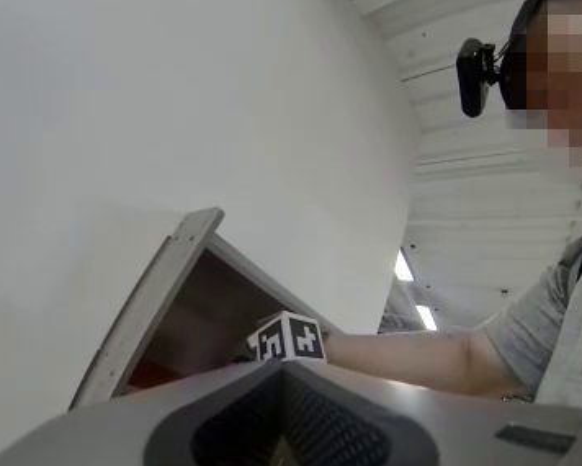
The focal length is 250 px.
Question: Depth to pixel (x=282, y=210), please.
Answer: 0.597 meters.

Question: Depth to pixel (x=319, y=273), please.
Answer: 0.711 meters.

Question: Depth to pixel (x=434, y=139), please.
Answer: 1.688 meters.

Question: Depth to pixel (x=193, y=190), please.
Answer: 0.428 meters.

Question: Depth to pixel (x=128, y=319), please.
Answer: 0.294 meters.

